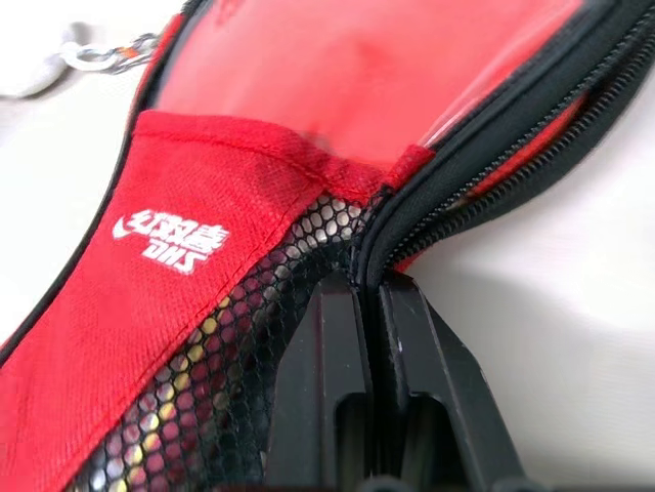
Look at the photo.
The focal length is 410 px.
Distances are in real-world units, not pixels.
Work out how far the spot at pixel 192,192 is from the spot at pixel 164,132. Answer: 3.5 cm
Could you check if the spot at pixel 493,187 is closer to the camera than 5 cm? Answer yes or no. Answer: no
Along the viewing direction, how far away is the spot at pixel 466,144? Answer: 7.9 cm
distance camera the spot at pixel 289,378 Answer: 6.2 cm
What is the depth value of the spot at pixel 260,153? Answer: 11.1 cm
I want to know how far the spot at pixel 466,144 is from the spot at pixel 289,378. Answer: 5.6 cm
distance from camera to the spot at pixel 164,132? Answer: 13.4 cm
